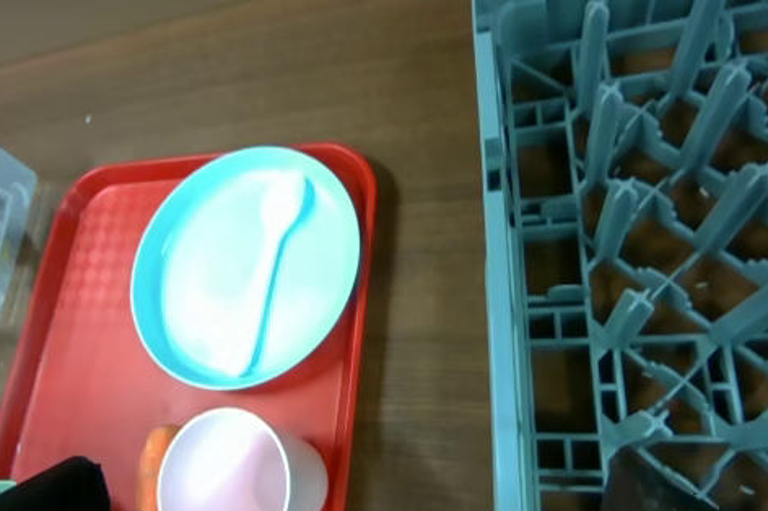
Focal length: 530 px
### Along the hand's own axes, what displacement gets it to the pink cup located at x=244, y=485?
6.6 cm to the left, 17.6 cm down and 17.7 cm forward

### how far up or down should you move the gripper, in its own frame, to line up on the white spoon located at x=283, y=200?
3.1 cm down

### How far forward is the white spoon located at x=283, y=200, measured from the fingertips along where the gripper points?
roughly 31.5 cm

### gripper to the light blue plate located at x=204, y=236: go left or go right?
left

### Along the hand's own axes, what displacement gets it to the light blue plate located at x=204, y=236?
11.7 cm to the left, 6.2 cm down and 32.3 cm forward

